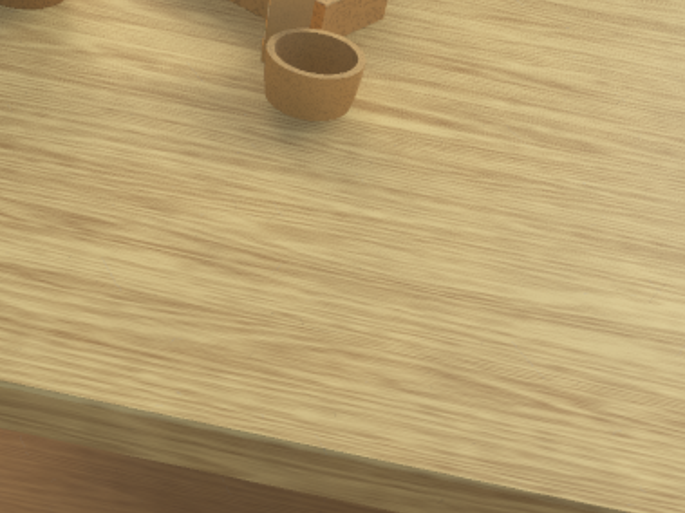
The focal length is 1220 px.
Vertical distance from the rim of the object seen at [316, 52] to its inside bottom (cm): 2.8
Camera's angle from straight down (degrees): 53
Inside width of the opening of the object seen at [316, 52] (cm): 5.3
